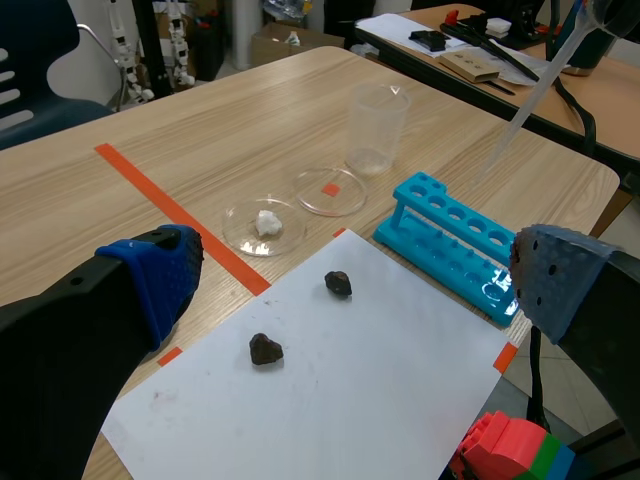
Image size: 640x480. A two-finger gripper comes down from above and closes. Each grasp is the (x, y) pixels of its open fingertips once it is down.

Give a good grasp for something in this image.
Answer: [[342, 112], [411, 126]]

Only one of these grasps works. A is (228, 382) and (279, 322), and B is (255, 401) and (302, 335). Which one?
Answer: A

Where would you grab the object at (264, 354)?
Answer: [[251, 377], [276, 335]]

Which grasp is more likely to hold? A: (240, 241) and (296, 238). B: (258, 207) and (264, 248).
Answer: B

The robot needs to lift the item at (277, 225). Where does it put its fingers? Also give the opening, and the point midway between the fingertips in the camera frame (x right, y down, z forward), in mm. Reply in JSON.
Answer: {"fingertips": [[246, 226], [290, 226]], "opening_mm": 49, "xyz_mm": [-61, -23, 438]}

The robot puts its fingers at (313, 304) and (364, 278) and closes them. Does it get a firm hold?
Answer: Yes

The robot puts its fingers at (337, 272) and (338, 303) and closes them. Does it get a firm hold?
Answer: Yes

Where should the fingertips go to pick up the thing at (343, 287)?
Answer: [[304, 284], [370, 285]]

